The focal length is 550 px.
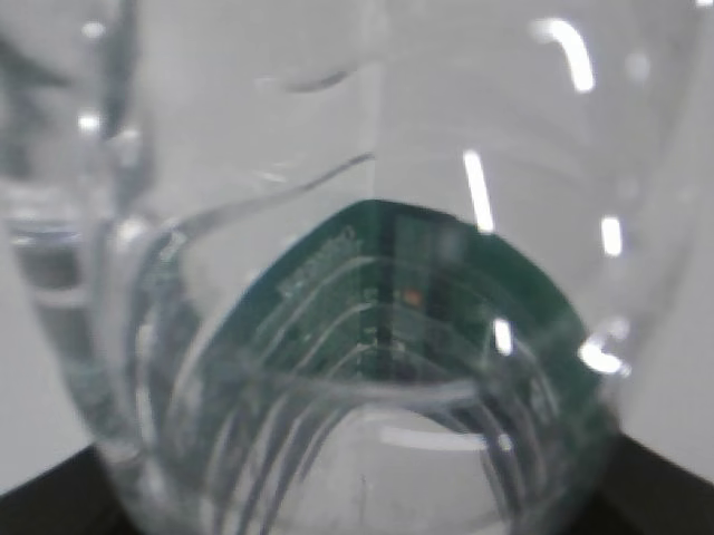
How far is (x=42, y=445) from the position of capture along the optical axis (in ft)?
1.137

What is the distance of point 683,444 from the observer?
23.0cm

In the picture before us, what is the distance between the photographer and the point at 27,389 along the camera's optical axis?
1.066 ft

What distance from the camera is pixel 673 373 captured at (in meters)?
0.241

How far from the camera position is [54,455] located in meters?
0.351

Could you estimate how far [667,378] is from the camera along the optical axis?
24.1cm

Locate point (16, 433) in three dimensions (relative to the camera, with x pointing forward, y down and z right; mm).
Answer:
(323, 109, -201)

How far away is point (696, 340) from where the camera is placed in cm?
24.4

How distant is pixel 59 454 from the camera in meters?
0.356

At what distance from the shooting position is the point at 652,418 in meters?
0.237
